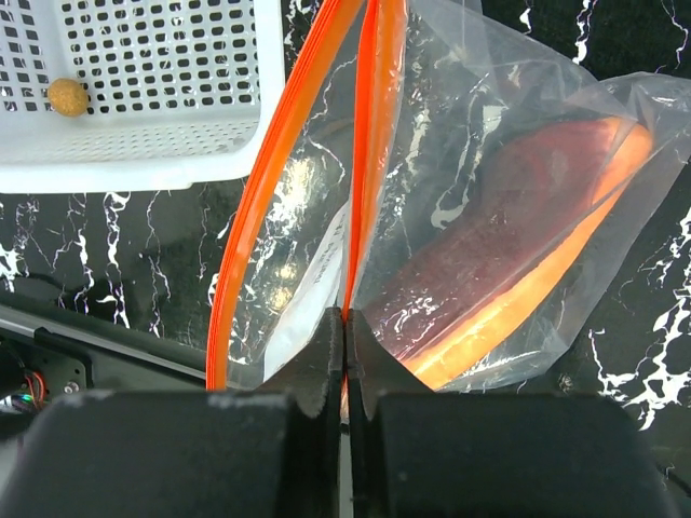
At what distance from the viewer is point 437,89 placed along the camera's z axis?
11.52 inches

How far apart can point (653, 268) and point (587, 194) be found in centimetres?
7.3

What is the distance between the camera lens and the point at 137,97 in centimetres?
33.7

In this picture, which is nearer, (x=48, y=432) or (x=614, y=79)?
(x=48, y=432)

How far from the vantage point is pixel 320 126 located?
31.6 cm

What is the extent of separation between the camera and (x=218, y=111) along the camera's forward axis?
32.5 cm

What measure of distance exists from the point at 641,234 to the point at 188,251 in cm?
35.6

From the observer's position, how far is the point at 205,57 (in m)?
0.317

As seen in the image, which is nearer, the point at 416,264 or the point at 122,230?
the point at 416,264

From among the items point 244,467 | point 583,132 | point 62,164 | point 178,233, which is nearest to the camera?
point 244,467

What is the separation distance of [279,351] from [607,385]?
270 millimetres

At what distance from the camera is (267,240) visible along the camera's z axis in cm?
35.0

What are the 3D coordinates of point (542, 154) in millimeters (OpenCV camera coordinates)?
(133, -75, 290)

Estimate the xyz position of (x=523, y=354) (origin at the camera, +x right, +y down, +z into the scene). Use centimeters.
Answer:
(13.6, 7.1, 33.1)

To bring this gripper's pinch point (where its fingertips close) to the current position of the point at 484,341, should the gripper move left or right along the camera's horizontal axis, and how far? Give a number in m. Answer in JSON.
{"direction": "right", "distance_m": 0.092}

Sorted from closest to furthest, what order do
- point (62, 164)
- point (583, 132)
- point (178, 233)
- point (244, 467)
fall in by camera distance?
point (244, 467) → point (62, 164) → point (583, 132) → point (178, 233)

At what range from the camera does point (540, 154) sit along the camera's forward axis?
0.952ft

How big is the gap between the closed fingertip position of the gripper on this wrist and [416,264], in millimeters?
185

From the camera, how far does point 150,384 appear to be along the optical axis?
431mm

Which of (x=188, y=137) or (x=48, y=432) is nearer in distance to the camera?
(x=48, y=432)

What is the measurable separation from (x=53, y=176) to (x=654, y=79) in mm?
377

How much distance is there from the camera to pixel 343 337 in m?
0.117

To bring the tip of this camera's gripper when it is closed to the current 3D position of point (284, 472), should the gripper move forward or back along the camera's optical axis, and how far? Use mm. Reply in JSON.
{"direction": "back", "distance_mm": 113}

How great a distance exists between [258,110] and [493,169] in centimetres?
17.9

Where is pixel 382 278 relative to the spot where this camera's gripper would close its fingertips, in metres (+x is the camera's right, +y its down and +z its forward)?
(0.027, -0.007, 0.181)

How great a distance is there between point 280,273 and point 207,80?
0.161 m

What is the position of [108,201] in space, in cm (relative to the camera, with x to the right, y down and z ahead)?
(-21.8, -5.6, 37.8)
